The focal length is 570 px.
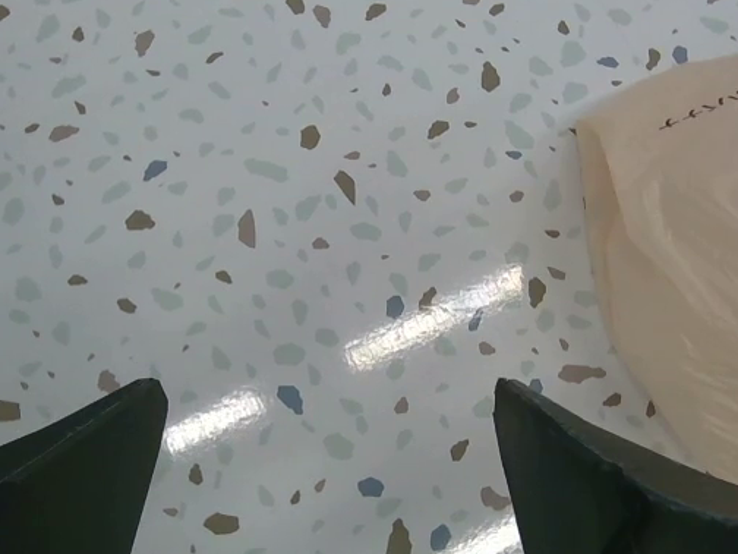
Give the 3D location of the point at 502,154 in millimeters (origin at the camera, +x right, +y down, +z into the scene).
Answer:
(95, -86, 408)

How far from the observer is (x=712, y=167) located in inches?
11.28

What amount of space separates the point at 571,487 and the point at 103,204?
37.1cm

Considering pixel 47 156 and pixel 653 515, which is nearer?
pixel 653 515

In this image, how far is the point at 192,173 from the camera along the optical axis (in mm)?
394

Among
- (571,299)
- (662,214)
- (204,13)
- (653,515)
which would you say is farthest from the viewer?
(204,13)

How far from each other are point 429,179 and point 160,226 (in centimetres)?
18.7

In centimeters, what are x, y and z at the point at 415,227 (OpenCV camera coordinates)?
(3.1, -3.3, 39.1)

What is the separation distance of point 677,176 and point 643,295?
0.211 feet

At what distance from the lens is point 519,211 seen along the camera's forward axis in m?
0.397

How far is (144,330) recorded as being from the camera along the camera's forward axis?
36.4 centimetres

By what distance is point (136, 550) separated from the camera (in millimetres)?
329

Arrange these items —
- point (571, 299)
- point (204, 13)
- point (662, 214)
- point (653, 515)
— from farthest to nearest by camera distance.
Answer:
point (204, 13)
point (571, 299)
point (662, 214)
point (653, 515)

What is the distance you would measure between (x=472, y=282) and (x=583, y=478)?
0.963 ft

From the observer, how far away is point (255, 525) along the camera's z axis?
1.101 ft

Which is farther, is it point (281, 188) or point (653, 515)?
point (281, 188)

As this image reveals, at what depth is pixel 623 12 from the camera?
0.445 m

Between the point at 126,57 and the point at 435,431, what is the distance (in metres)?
0.342

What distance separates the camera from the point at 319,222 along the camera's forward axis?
0.389 meters

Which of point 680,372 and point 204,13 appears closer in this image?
point 680,372

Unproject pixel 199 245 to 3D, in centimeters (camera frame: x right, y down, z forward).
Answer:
(-11.3, -2.1, 38.1)

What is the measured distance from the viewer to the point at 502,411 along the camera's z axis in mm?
137

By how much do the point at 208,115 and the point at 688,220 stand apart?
1.019 feet
